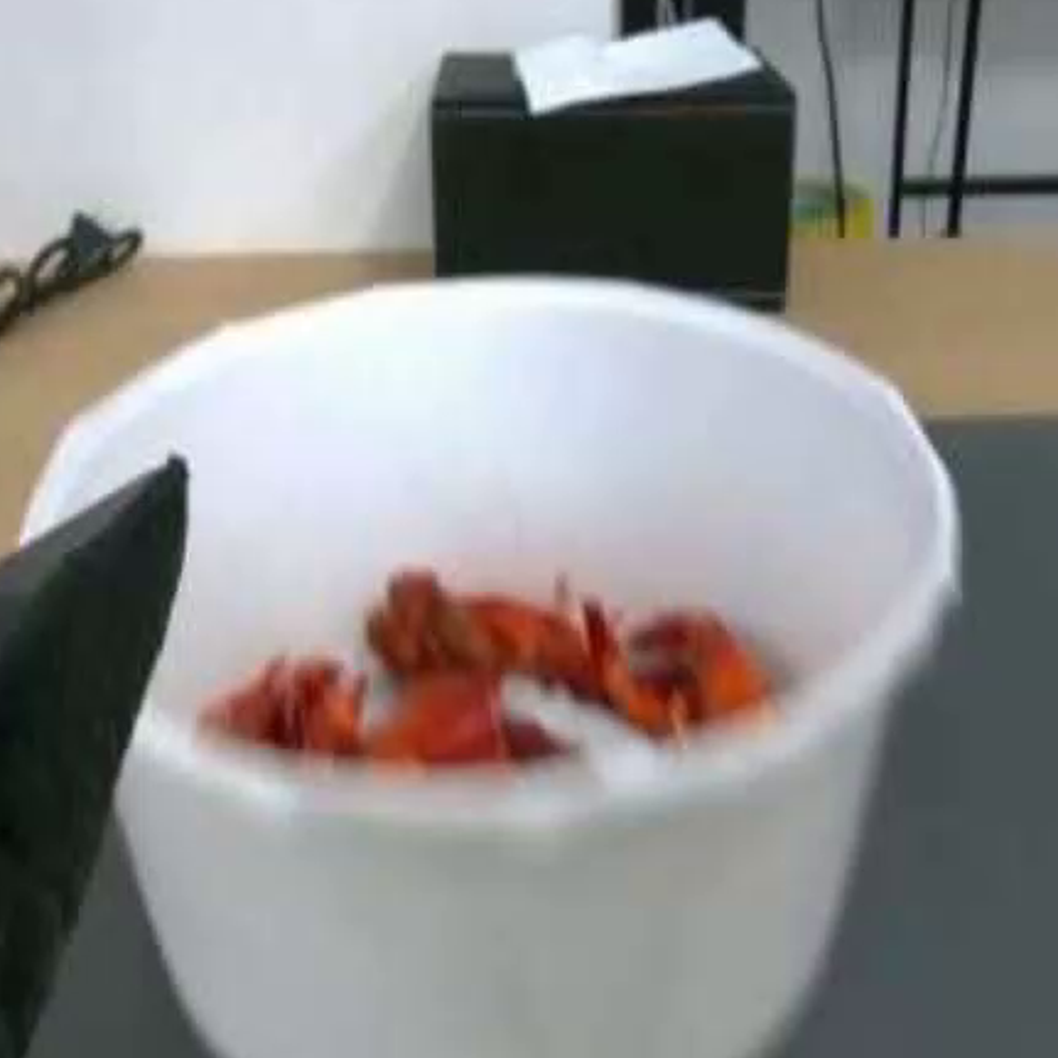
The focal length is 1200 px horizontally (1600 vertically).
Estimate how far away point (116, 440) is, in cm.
32.7
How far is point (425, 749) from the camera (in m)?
0.330
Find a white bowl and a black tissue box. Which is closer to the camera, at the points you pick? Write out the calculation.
White bowl: pixel (447, 970), depth ≈ 24.3 cm
Black tissue box: pixel (668, 192), depth ≈ 66.1 cm
Depths: 24.3 < 66.1
Closer: white bowl
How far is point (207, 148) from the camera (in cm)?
77.6
